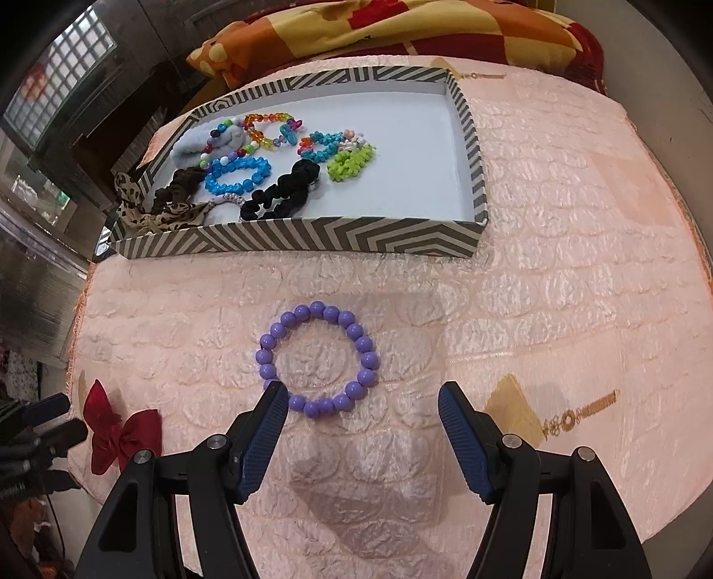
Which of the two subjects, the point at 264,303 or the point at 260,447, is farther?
the point at 264,303

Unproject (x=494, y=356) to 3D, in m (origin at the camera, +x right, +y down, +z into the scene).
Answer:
(0.075, 0.023, 0.139)

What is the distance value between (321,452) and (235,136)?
287mm

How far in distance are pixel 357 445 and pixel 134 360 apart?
7.75 inches

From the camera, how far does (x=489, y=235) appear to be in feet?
0.53

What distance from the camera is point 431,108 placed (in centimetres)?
21.1

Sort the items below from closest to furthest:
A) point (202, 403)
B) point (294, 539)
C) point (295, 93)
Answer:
point (294, 539), point (202, 403), point (295, 93)

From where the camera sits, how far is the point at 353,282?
6.45 inches

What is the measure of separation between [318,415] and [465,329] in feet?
0.31

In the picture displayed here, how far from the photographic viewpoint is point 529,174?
0.17 meters

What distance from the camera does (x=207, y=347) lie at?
0.540 feet

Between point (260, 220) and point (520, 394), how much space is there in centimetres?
17.5

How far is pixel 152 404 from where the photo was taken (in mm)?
158

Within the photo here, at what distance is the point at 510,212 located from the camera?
166 millimetres

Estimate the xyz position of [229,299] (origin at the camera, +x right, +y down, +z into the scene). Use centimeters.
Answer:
(-8.9, -1.0, 17.3)

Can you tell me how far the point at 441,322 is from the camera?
0.489ft

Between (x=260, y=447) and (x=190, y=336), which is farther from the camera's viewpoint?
(x=190, y=336)

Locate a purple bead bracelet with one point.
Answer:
(317, 358)

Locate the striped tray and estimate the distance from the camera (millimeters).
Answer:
[311,235], 154 millimeters
